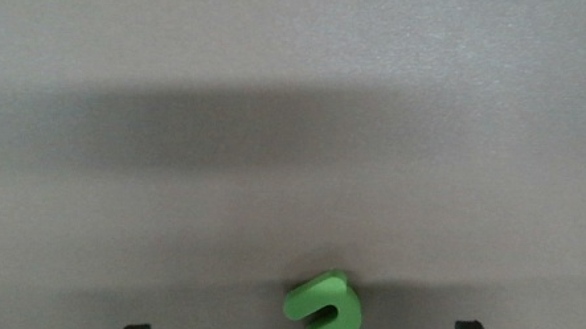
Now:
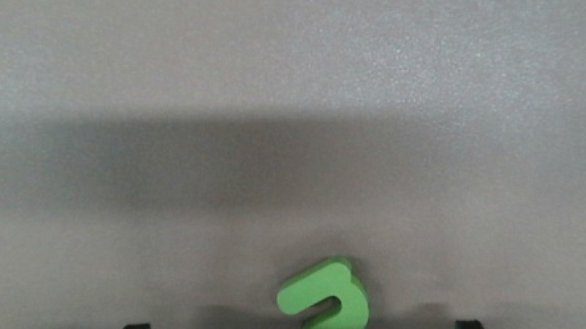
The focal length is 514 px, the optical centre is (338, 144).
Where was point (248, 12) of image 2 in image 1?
[256, 60]
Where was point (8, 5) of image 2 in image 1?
[45, 54]
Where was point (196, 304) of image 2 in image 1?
[213, 310]
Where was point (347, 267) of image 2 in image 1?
[343, 281]
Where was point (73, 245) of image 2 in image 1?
[106, 260]
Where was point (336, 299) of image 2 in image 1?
[333, 307]
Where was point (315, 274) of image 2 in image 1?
[315, 286]
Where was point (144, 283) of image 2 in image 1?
[169, 292]
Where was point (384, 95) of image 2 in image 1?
[375, 133]
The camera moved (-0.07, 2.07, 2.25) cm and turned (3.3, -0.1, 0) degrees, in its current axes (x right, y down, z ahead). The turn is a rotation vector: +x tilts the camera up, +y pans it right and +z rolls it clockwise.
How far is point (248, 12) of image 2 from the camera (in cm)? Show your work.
Same point in image 1: (256, 60)
Lens distortion: small
Corrected for the turn = (256, 60) rotated by (-3.3, 0.1, 0) degrees = (258, 90)
Disparity in y = 90 - 12 = 78 px
Pixels from centre = 90 - 144 = -54 px
Depth = (focal length * move down - pixels from centre * move ahead) / disparity = (514 * 2.07 - (-54) * 2.25) / 78 = (1063.98 - (-121.5)) / 78 = 1185.48 / 78 = 15.2 cm
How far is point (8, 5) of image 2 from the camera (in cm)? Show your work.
Same point in image 1: (45, 54)
Lens distortion: small
Corrected for the turn = (45, 54) rotated by (-3.3, 0.1, 0) degrees = (49, 84)
Disparity in y = 84 - 5 = 79 px
Pixels from centre = 84 - 144 = -60 px
Depth = (focal length * move down - pixels from centre * move ahead) / disparity = (514 * 2.07 - (-60) * 2.25) / 79 = (1063.98 - (-135)) / 79 = 1198.98 / 79 = 15.2 cm
